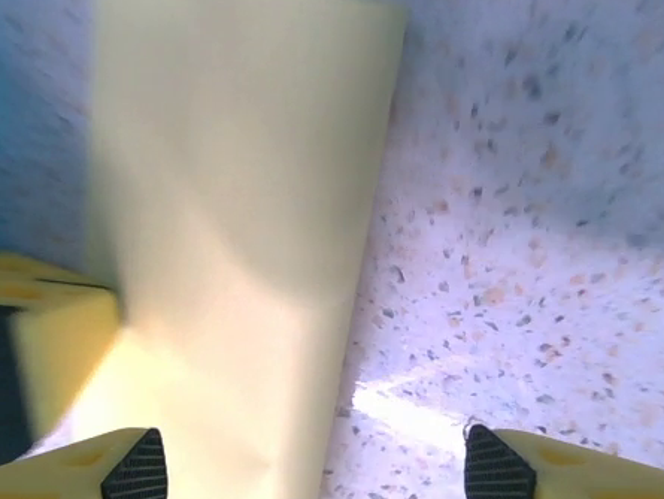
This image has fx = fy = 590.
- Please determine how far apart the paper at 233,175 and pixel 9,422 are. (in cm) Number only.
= 7.9
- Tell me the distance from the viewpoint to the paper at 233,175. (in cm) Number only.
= 14.9
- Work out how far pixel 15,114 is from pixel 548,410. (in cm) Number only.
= 16.3
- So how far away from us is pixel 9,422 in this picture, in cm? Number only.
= 13.2
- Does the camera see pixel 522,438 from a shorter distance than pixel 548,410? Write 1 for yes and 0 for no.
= 1
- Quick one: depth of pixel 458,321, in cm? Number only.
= 14.3
